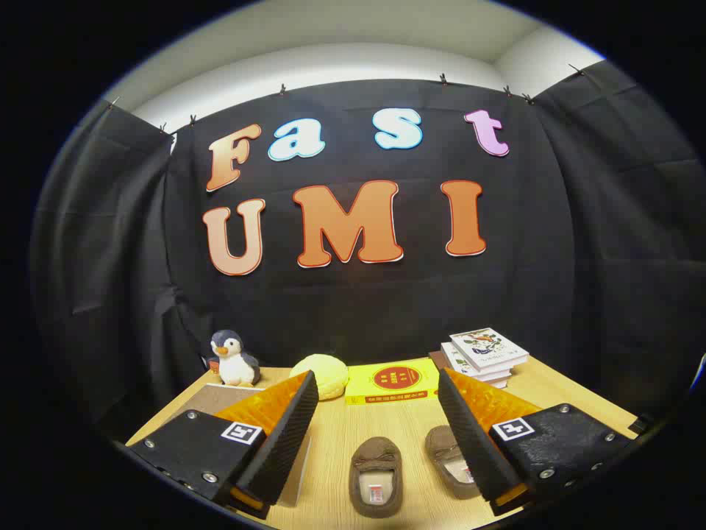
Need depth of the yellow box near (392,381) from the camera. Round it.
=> 57 cm.
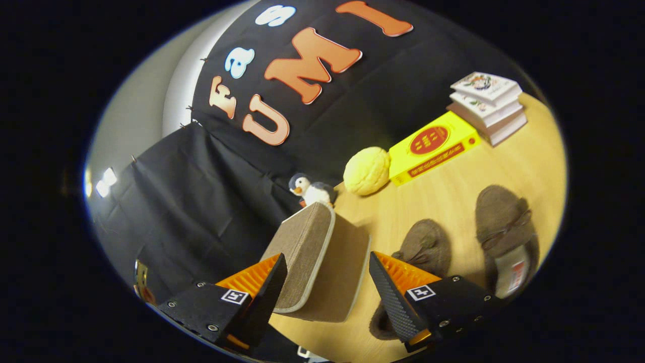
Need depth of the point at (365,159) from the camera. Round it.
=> 47 cm.
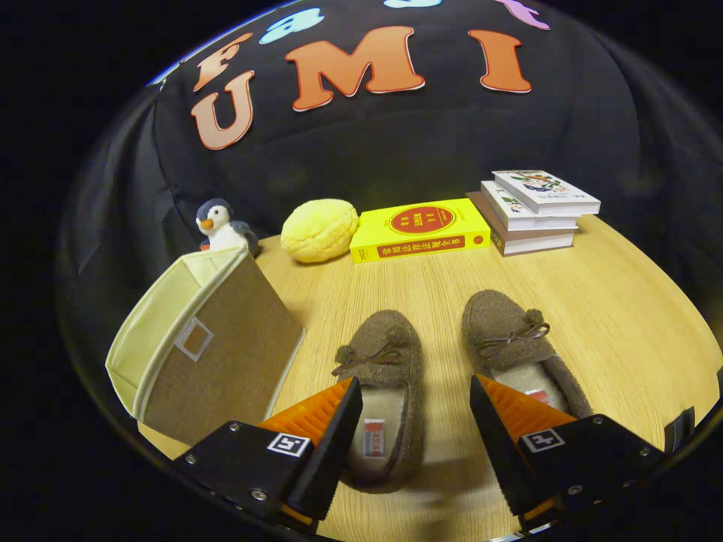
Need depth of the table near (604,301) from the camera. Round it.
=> 23 cm.
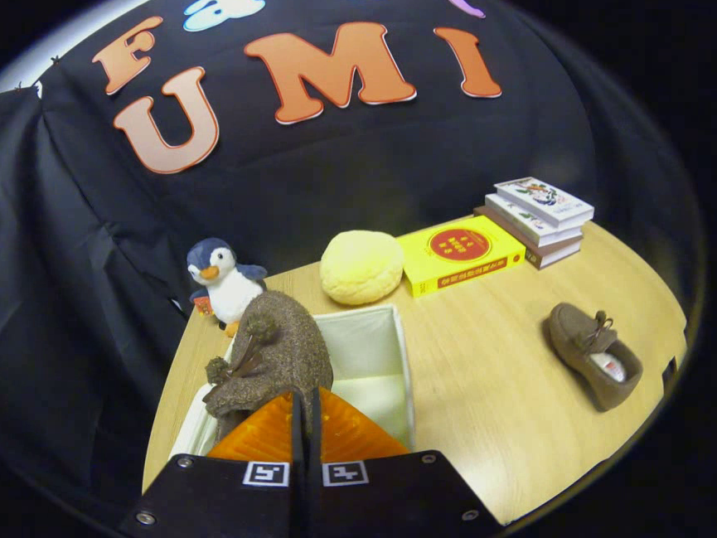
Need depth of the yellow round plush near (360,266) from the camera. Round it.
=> 47 cm.
